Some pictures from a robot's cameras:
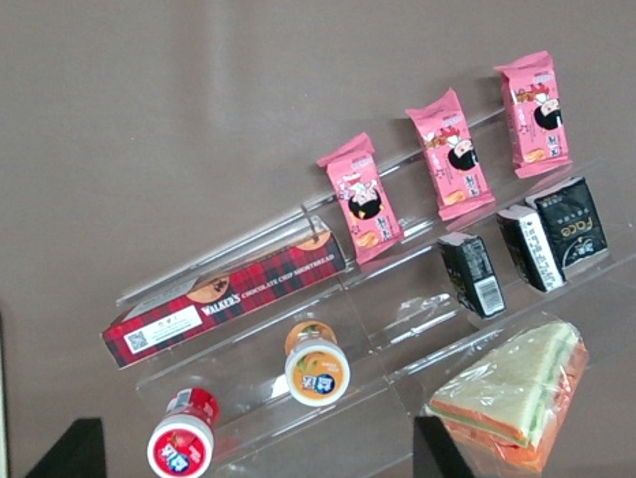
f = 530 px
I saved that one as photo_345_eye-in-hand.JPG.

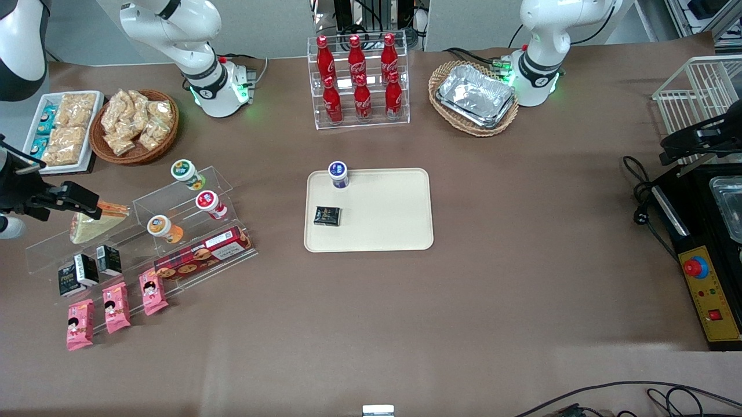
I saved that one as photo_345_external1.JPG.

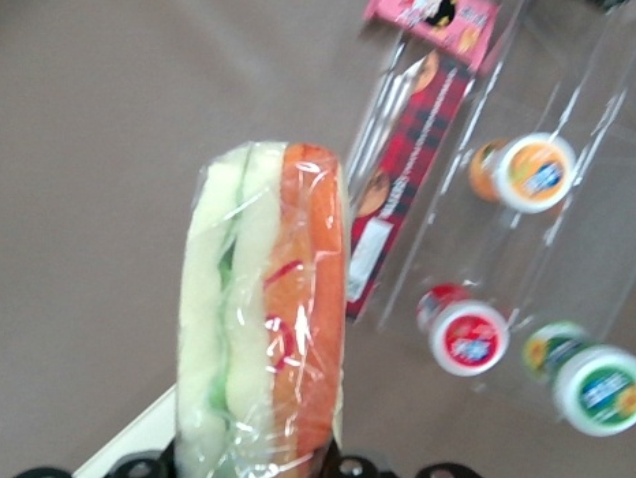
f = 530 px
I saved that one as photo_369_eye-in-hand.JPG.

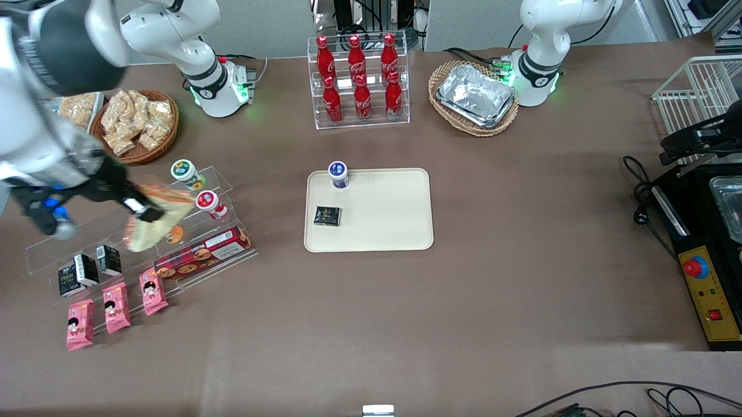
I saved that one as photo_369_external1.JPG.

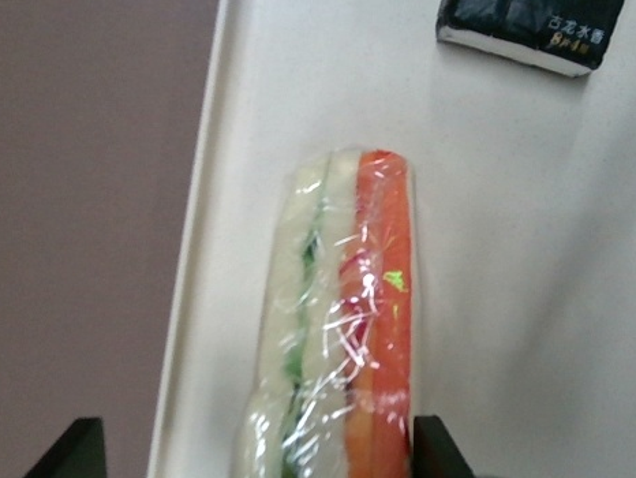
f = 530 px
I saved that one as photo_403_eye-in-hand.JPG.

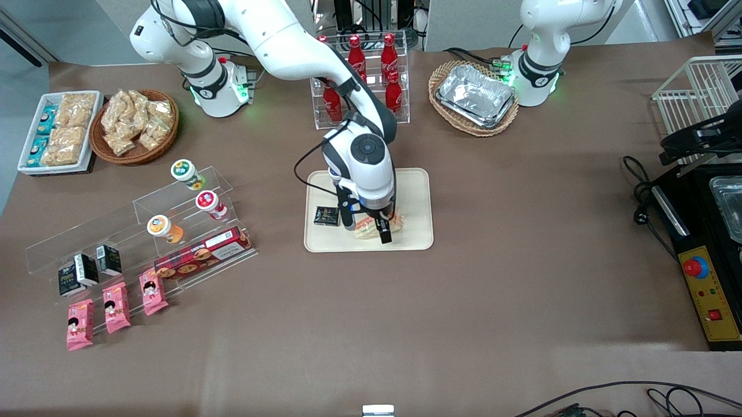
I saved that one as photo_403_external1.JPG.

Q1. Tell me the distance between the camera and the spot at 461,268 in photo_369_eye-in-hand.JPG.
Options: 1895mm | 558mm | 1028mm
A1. 558mm

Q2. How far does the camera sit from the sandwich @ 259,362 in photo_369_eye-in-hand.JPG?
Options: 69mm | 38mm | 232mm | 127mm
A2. 127mm

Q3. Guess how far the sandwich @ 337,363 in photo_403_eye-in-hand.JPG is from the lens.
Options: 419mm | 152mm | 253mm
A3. 152mm

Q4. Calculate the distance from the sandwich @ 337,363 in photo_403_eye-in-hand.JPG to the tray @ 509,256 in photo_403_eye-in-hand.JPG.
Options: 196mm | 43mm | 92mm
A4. 92mm

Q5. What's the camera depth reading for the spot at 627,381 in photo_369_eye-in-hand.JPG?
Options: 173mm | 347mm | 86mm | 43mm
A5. 347mm

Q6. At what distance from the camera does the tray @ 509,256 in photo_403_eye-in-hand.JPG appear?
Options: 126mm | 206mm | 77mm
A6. 206mm

